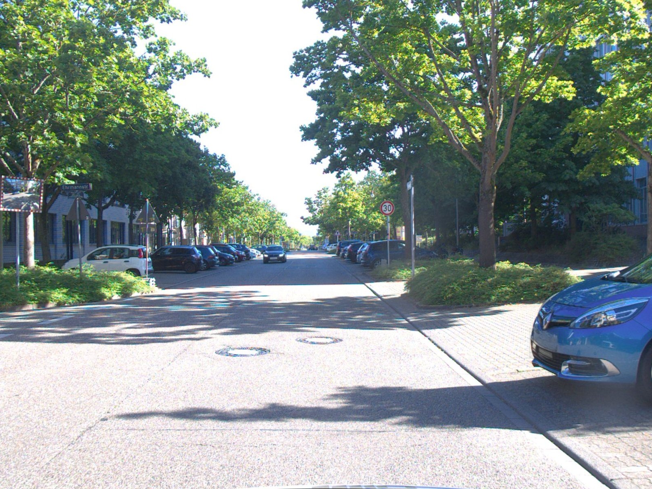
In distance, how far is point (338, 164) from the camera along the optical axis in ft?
112

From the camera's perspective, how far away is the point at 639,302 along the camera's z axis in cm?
596

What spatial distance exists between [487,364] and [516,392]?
1.51 metres

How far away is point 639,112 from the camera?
18257 millimetres

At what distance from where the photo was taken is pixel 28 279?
19274 mm

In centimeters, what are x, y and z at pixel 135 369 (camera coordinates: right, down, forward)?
(-237, 148, 821)

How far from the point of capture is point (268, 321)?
1336 cm

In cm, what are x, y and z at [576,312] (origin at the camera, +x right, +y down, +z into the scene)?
(244, 63, 640)

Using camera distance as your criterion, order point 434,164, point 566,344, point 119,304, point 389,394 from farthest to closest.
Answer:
point 434,164 > point 119,304 > point 389,394 > point 566,344

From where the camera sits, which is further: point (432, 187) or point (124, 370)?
point (432, 187)

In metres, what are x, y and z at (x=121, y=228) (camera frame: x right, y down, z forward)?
(-16.36, -1.23, 52.62)

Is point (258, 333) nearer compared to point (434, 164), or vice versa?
point (258, 333)

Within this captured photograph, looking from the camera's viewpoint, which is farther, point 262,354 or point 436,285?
point 436,285

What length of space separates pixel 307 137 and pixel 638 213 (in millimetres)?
24011

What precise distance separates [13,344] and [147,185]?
65.8 ft

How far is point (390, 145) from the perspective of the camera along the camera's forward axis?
33.9 metres

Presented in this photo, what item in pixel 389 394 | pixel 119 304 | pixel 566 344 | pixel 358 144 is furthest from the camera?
pixel 358 144

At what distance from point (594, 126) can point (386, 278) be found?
1055 centimetres

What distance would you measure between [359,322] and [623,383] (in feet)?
25.1

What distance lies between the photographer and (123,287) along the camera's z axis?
68.6 feet

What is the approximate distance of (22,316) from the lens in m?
15.1

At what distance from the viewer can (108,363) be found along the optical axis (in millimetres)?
8686

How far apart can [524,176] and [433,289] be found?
18741mm
